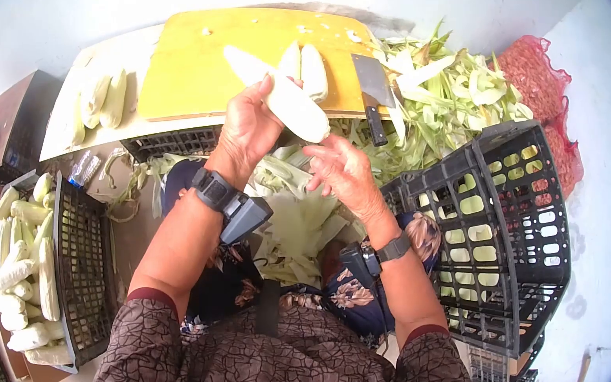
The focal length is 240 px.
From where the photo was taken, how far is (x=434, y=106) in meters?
0.48

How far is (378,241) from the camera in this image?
0.31 metres

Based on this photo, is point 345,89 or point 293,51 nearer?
point 293,51

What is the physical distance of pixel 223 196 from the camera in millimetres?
257

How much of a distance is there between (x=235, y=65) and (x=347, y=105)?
0.904ft

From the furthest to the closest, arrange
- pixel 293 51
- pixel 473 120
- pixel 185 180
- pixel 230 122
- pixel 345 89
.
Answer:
pixel 473 120
pixel 345 89
pixel 293 51
pixel 185 180
pixel 230 122

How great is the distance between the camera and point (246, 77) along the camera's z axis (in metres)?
0.30

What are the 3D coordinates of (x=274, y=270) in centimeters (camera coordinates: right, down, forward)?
(-8.3, 21.4, 62.4)

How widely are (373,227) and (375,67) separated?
45.7 centimetres

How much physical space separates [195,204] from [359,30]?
0.68 metres

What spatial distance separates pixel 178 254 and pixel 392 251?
268 millimetres

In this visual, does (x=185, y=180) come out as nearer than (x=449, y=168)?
Yes

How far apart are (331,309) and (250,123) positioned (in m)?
0.32

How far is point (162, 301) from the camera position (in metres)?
0.20

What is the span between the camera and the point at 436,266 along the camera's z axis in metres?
0.49

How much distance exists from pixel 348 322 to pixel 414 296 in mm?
126

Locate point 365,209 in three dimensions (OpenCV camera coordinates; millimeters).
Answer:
(77, 24, 305)

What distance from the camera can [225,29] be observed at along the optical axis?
0.49 m

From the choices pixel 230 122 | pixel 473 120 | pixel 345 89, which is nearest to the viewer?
pixel 230 122

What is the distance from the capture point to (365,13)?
615mm

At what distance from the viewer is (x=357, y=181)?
0.30m

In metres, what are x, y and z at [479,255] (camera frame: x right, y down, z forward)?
(0.456, 0.168, 0.495)
